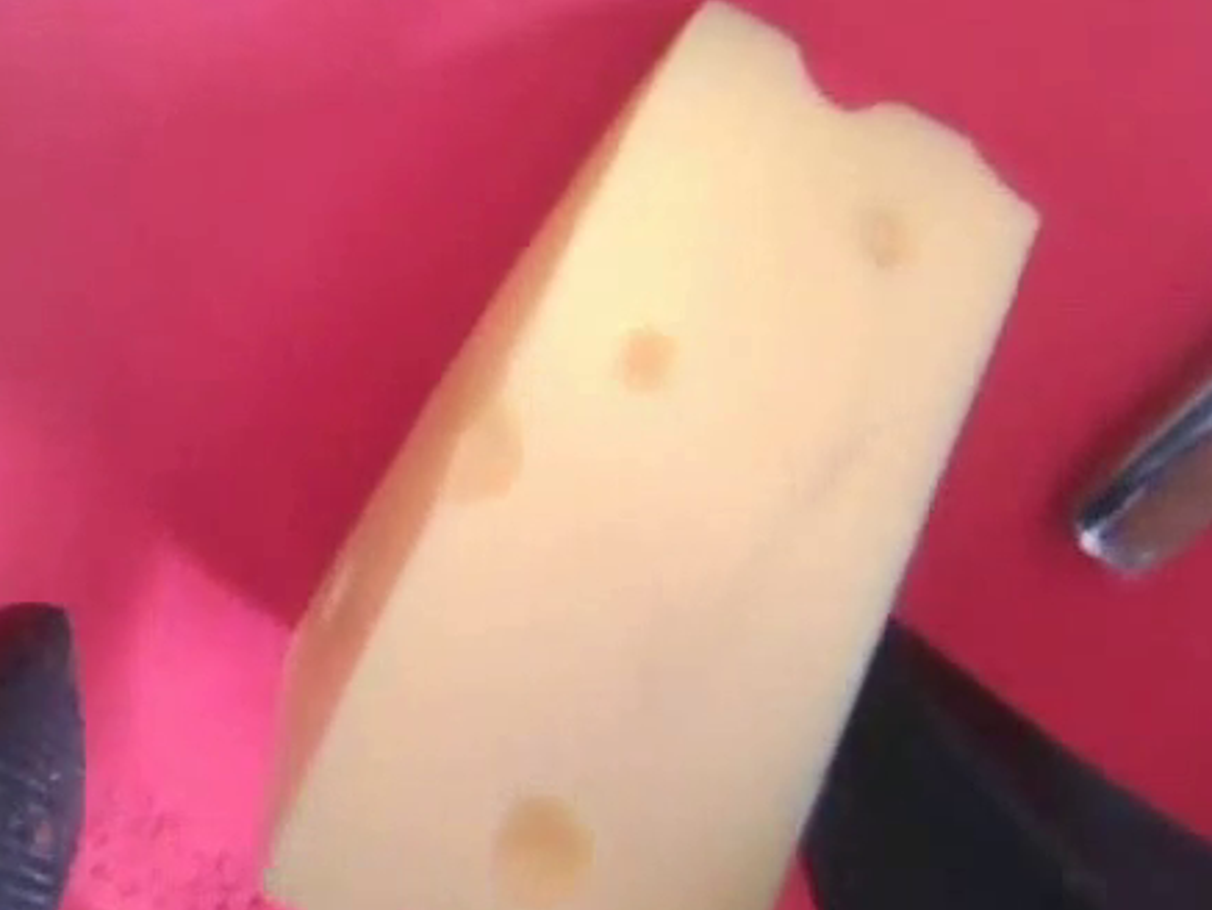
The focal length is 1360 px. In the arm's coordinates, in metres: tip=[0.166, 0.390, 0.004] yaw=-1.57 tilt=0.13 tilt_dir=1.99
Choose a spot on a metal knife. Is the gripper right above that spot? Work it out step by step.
Metal knife: at (1202, 450)
Spot straight below the gripper: (465, 628)
Offset right in the picture ≈ 0.061 m
Offset up in the picture ≈ 0.025 m
Picture right, in the arm's axes = (cos(yaw), sin(yaw)) = (cos(-1.57), sin(-1.57)) = (0.001, -1.000)
Picture up, in the arm's axes = (-sin(yaw), cos(yaw)) = (1.000, 0.001)
Move = offset right × picture right + offset up × picture up = 0.061 × (0.001, -1.000) + 0.025 × (1.000, 0.001) = (0.025, -0.061) m
Target = tip + move = (0.166, 0.390) + (0.025, -0.061) = (0.191, 0.329) m
Length of the move = √(0.025² + (-0.061)²) = 0.066 m
Lined up (within 0.02 m)? 0.066 ≥ 0.02, so no
